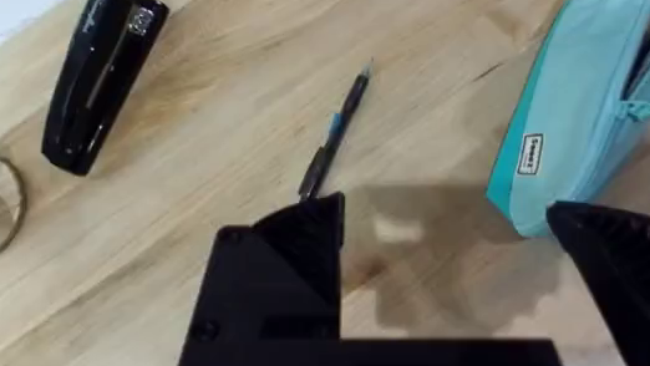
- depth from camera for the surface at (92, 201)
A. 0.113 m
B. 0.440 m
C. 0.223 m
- B
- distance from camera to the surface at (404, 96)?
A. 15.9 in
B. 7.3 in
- A
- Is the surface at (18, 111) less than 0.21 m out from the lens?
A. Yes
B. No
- B
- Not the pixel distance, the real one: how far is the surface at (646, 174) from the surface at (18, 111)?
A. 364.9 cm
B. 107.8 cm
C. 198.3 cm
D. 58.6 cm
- D
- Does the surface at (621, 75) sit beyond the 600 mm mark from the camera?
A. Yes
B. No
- B
